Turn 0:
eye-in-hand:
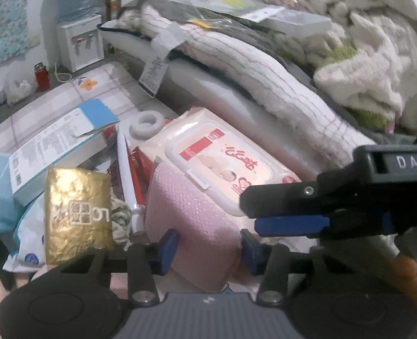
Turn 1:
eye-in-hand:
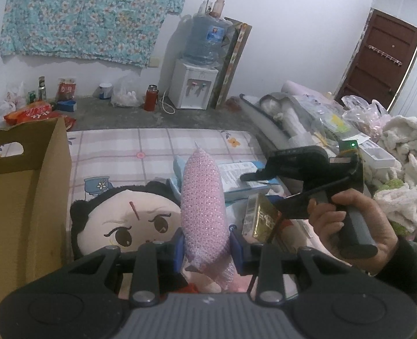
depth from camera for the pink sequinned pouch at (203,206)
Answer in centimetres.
About 14.0 cm.
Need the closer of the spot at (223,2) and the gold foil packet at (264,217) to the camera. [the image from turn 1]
The gold foil packet at (264,217).
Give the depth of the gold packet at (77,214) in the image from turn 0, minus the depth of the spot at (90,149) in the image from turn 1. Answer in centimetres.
-30.4 cm.
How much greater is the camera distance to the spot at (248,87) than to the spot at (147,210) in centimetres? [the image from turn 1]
About 172.4 cm.
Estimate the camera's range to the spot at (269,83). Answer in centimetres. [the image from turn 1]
About 201.1 cm.
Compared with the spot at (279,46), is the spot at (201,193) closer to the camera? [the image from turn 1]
Yes.
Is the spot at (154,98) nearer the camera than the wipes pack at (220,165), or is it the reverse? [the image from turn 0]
The wipes pack at (220,165).
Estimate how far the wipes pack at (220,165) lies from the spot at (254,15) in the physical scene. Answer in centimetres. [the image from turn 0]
About 33.3 cm.
